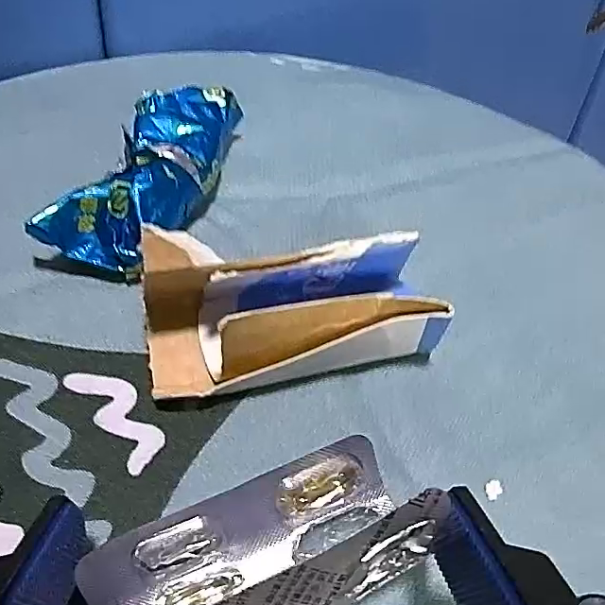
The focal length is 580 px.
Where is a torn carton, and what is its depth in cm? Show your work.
Pixel: (288, 319)
Edges: (144, 314), (450, 320)
Size in pixels = √((450 - 144)² + (320 - 314)²) = 306 px
Real size ≈ 8.3 cm
Distance = focal length × real size / size in pixels = 580 × 8.3 / 306 = 15.7 cm
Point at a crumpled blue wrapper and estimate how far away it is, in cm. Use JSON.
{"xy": [146, 181], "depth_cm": 17.3}
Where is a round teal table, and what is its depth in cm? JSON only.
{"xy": [591, 290], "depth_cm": 18.8}
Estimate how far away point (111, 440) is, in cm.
14.8
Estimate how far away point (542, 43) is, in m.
0.337
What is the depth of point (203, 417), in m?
0.153
